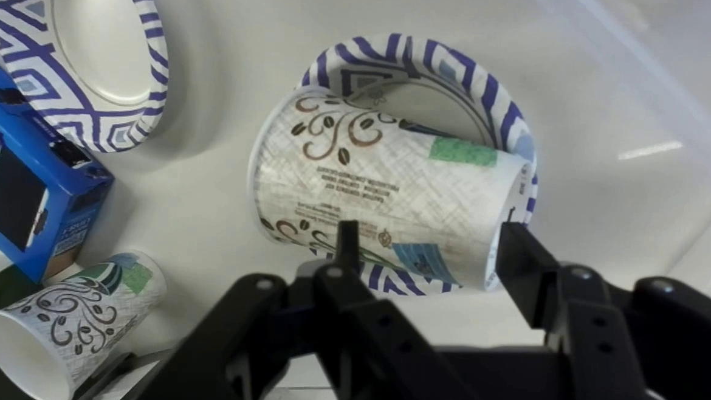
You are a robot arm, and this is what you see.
Q: Does the cup at (379, 184) sit beyond the 8 centimeters mark from the camera? (yes/no)
A: yes
Q: Does the plate at (458, 65) sit beyond the 12 centimeters mark from the camera? (yes/no)
A: yes
Q: Does the surface at (109, 341) sit beyond the 50 centimeters mark from the camera? (yes/no)
A: no
Q: Does the surface at (370, 152) sit beyond the 40 centimeters mark from the camera? (yes/no)
A: no
Q: Does the surface at (188, 301) sit beyond the 30 centimeters mark from the camera? (yes/no)
A: yes
Q: Does the surface at (351, 96) sit beyond the 50 centimeters mark from the camera? (yes/no)
A: no
Q: distance from camera to the surface at (251, 229)? Roughly is fine.
A: 35 centimeters, roughly.
